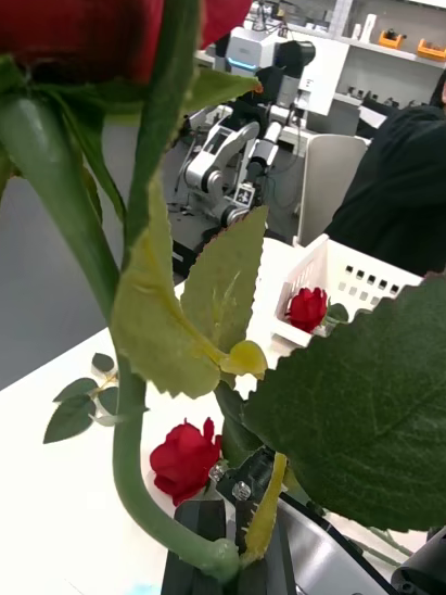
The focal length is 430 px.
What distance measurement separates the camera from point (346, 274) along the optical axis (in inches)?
35.43

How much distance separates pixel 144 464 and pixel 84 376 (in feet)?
0.525

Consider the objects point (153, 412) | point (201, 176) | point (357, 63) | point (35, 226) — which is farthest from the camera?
point (357, 63)

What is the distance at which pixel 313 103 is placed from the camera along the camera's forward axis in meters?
2.579

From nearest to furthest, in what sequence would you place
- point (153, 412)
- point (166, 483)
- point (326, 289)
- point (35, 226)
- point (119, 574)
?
1. point (119, 574)
2. point (166, 483)
3. point (153, 412)
4. point (326, 289)
5. point (35, 226)

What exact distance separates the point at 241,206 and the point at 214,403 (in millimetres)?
1862

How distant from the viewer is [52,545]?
393 mm

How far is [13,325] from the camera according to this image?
1.779m

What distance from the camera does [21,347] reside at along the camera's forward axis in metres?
1.682

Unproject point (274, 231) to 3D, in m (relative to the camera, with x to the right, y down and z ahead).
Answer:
(0.327, -0.419, 2.720)

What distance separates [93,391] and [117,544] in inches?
7.79

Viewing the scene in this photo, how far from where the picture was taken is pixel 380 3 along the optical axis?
3819 millimetres

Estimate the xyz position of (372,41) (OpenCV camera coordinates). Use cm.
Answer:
(141.0, -241.1, 395.6)

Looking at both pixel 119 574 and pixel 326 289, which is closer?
pixel 119 574

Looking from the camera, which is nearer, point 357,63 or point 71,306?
point 71,306

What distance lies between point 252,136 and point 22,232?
1.385 metres

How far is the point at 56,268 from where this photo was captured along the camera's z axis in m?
2.188

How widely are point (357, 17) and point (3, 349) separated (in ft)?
13.746

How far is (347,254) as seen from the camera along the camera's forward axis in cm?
88.7

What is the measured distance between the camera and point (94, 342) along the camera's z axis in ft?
2.110

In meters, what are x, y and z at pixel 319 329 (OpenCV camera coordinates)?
(0.176, 0.058, 0.771)

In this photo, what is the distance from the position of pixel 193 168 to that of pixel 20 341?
3.678 feet

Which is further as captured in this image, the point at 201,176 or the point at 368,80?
the point at 368,80
